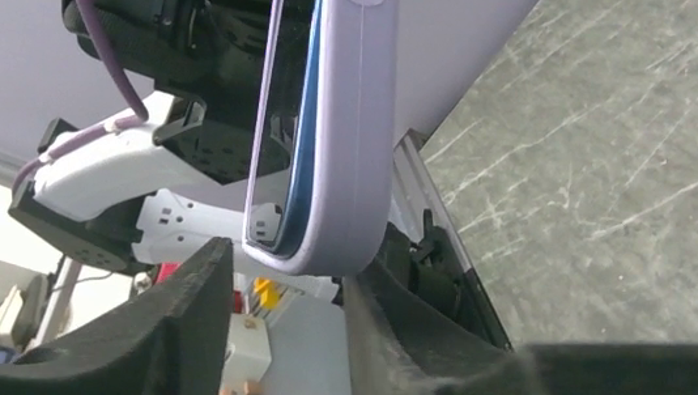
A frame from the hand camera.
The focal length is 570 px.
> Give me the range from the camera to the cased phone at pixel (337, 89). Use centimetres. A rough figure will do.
Roughly 8 cm.
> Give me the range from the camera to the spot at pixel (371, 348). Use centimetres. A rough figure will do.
Roughly 8 cm.
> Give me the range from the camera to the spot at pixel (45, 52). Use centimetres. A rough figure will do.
Roughly 67 cm.
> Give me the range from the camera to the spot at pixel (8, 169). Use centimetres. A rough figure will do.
Roughly 73 cm.
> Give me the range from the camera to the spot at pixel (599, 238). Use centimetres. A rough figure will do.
Roughly 50 cm.
